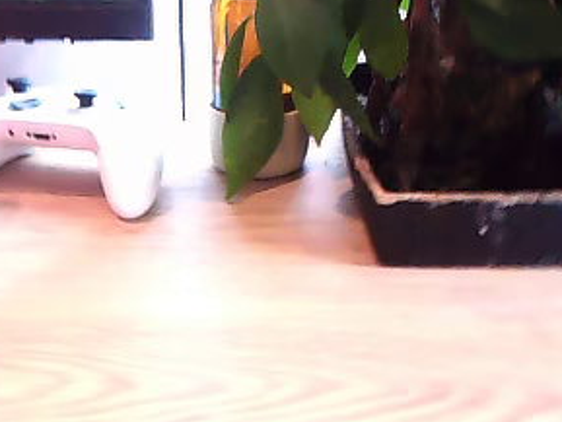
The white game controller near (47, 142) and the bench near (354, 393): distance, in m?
Taking depth into account, the white game controller near (47, 142) and the bench near (354, 393) are 0.265m apart.
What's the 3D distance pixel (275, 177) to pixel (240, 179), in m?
The estimated distance from pixel (240, 179) to pixel (275, 177) is 0.038m.
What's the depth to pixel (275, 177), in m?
The distance from the camera to pixel (275, 177) is 0.567m.
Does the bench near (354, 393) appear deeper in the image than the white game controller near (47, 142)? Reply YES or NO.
NO
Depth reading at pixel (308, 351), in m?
Pixel (308, 351) has a depth from the camera of 0.394m.
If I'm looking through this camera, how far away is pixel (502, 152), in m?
Seen from the camera, pixel (502, 152) lies at a depth of 0.526m.
